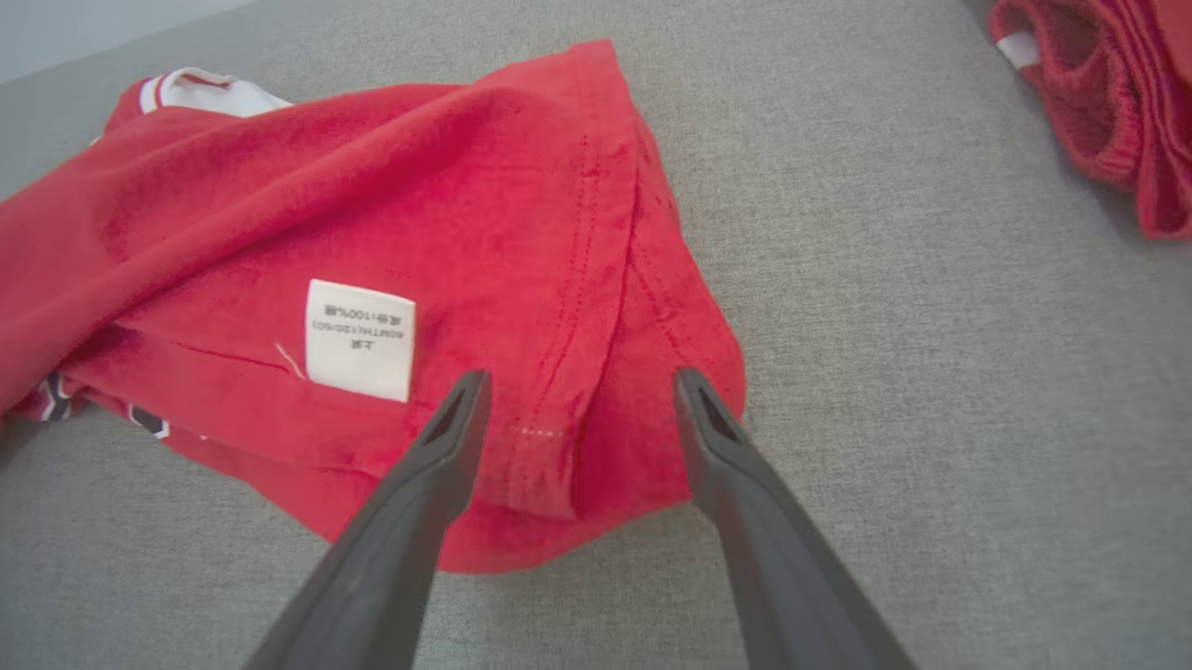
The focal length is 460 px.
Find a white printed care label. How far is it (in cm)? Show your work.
Position in the image: (358, 317)
Edge pixels: (305, 330), (413, 350)
Size in the image = sqrt((413 - 305)**2 + (350 - 330)**2) = 110 px
True size ~ 3.2 cm
Distance = focal length * true size / size in the image = 460 * 3.2 / 110 = 13.4 cm
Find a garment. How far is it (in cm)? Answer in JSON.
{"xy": [469, 198], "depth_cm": 15.6}
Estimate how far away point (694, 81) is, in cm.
18.8
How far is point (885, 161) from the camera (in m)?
0.161
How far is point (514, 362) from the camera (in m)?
0.136
